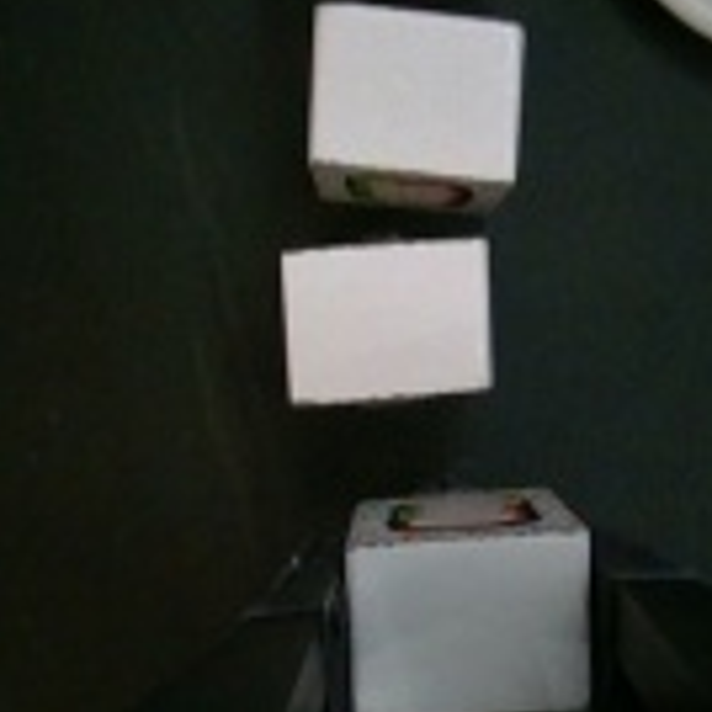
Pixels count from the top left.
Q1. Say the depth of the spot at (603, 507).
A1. ~8.0 inches

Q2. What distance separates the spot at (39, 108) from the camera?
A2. ~8.0 inches

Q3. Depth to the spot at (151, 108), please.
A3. ~7.9 inches

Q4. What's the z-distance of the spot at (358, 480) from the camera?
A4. ~8.0 inches

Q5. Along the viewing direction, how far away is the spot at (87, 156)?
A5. ~8.0 inches

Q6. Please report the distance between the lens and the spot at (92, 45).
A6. ~7.9 inches

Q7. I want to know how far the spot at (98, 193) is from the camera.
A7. ~8.0 inches

